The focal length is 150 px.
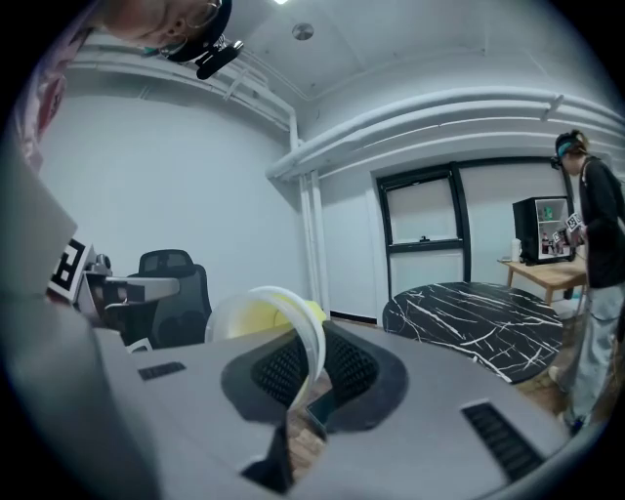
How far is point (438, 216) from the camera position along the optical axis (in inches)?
53.45

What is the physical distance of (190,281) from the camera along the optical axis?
0.72 m

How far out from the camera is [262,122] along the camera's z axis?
1.63m

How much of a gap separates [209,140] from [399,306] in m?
2.10

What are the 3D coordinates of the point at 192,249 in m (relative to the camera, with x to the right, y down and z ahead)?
(-1.059, 0.027, 1.016)

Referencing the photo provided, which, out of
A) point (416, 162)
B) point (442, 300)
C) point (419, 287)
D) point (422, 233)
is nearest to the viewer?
point (442, 300)

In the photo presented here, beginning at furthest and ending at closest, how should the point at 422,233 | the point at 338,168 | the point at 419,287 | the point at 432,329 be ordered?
the point at 338,168
the point at 422,233
the point at 419,287
the point at 432,329

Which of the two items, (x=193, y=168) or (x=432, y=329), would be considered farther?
(x=193, y=168)

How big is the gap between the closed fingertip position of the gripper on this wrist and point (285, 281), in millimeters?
1816

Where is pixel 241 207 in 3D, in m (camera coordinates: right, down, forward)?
(-0.808, -0.410, 1.416)

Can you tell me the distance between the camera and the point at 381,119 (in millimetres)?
891

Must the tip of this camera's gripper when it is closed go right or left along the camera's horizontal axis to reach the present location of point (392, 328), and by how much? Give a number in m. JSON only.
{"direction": "right", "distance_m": 0.285}

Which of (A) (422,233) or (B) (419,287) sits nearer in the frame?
(B) (419,287)

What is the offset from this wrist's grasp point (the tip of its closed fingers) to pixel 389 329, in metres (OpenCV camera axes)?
(0.273, 0.260, 0.369)

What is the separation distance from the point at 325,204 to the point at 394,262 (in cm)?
112.3

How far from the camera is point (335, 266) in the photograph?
6.002ft

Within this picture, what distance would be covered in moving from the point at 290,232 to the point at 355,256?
91.9cm

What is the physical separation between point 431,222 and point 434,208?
0.16m

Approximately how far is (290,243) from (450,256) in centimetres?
195.7

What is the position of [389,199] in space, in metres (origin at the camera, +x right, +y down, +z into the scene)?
(0.877, -0.578, 1.669)

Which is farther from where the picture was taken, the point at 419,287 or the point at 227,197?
the point at 227,197

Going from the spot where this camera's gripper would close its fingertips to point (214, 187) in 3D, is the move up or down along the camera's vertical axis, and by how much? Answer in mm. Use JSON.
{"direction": "up", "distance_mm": 625}

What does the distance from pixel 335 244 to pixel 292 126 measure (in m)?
1.53

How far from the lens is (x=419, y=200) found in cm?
146.1

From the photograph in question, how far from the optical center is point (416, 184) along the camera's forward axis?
56.55 inches

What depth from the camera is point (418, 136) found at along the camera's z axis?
3.658 ft

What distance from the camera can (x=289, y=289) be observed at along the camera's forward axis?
73.49 inches
